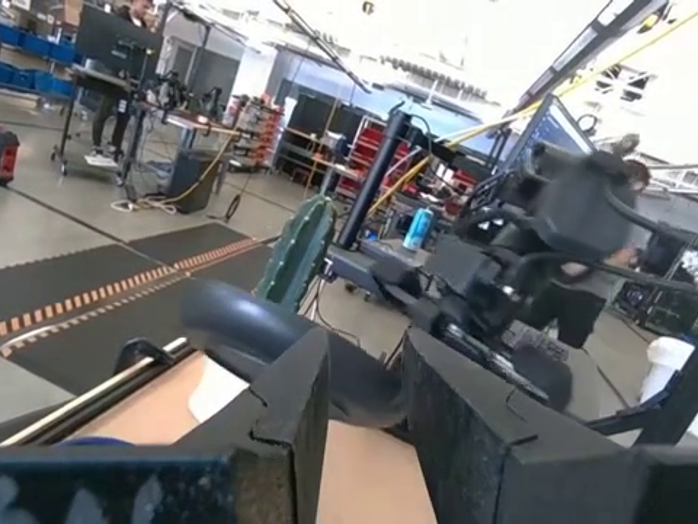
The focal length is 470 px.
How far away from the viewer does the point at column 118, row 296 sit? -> I'd estimate 102.1in.
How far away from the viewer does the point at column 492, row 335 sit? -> I'd estimate 14.4in.
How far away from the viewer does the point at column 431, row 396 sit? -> I'd estimate 3.4in.
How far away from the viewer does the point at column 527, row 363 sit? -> I'd estimate 13.5in.
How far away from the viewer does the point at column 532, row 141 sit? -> I'd estimate 39.8in.
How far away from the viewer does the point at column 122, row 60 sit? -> I'd estimate 162.1in.
